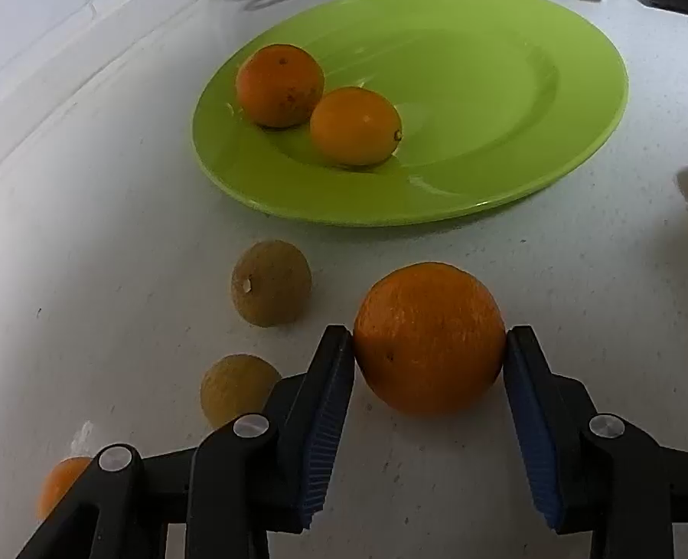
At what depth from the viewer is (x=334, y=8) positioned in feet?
0.911

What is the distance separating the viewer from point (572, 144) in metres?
0.157

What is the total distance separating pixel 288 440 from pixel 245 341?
0.278 feet

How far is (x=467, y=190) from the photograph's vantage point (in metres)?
0.157

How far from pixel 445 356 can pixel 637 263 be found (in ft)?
0.286

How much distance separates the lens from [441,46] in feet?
0.801

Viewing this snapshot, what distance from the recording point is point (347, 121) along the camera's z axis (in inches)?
6.85

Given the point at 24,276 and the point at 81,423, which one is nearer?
the point at 81,423

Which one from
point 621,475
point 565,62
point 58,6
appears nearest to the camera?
point 621,475

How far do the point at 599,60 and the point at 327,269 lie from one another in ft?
0.543

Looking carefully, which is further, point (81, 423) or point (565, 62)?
point (565, 62)

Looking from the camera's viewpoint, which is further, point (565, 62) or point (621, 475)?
point (565, 62)

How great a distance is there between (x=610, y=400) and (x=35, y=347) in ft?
0.756

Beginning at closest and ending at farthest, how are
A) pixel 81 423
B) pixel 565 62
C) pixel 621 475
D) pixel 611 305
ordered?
1. pixel 621 475
2. pixel 611 305
3. pixel 81 423
4. pixel 565 62

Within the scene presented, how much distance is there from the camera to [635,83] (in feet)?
0.649

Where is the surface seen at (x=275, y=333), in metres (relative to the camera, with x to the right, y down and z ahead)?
(-0.024, 0.019, 0.161)

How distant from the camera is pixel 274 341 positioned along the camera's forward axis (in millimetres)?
159

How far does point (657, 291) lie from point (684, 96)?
132mm

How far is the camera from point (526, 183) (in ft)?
0.489

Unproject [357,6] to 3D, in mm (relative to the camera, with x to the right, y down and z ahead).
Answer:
(3, -180, 276)

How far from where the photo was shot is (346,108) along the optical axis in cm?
17.5

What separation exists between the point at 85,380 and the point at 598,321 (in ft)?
0.626

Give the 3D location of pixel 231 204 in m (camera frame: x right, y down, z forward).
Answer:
(-0.051, -0.032, 0.207)
